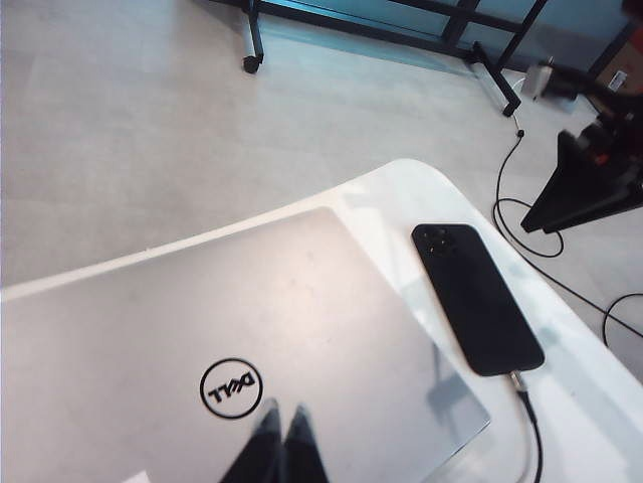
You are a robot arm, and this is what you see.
Prompt: Which one is deeper in the image, the tabletop at <402, 185> or the point at <97, 456>?
Response: tabletop at <402, 185>

Prompt: Camera-to-point at <60, 421> range? [centimeters] Digits only.
Response: 25.6

Prompt: Please report the distance between the lens and the laptop at <202, 343>. [centimeters] Digits only.
Response: 31.0

Prompt: How far away from the viewer does the point at <121, 111> sit? [centimeters] Digits only.
Response: 144.5

Prompt: What distance separates the point at <475, 366> from the camera? [centimeters] Digits only.
Response: 38.8

Prompt: Say the depth of the point at <5, 112>. [centimeters] Digits only.
Response: 129.8

Prompt: Where along the depth axis is the point at <477, 141>, counting from the camera? [centimeters] Digits only.
Response: 203.9

